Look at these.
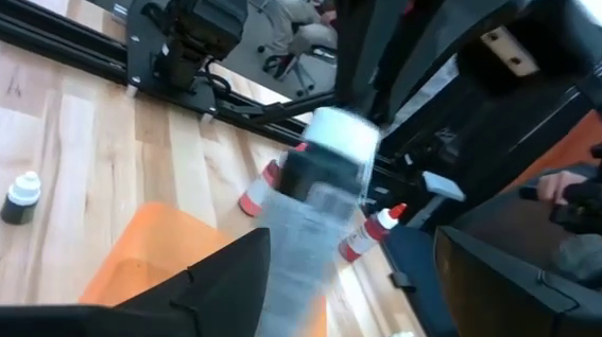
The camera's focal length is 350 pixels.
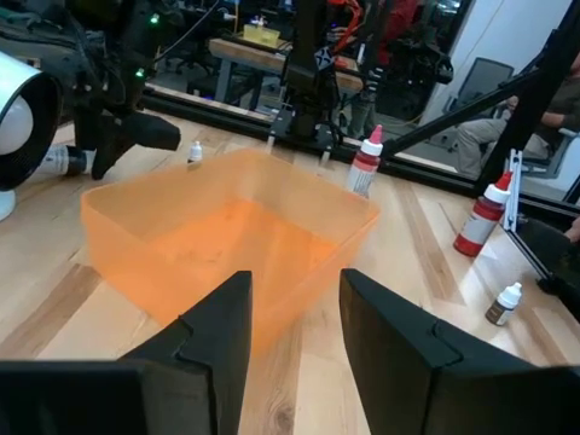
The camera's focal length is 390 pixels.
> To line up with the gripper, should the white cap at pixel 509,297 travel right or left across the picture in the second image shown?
left
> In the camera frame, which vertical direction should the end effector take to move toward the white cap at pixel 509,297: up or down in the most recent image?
down
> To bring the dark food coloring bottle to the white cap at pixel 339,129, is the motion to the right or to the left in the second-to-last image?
right
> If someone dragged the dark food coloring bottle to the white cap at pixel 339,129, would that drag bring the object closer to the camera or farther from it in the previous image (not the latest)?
closer
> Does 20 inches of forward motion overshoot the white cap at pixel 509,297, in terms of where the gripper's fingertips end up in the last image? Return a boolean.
true
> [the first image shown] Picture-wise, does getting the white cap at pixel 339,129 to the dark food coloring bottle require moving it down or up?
down
